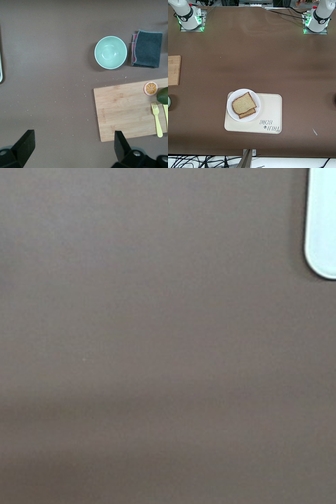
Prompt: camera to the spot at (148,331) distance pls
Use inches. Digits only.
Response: 23.5

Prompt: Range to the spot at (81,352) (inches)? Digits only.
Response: 23.1

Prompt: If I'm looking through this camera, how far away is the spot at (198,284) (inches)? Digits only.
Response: 23.6

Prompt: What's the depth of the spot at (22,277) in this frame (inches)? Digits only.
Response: 22.3

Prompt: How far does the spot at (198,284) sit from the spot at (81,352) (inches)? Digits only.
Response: 5.7

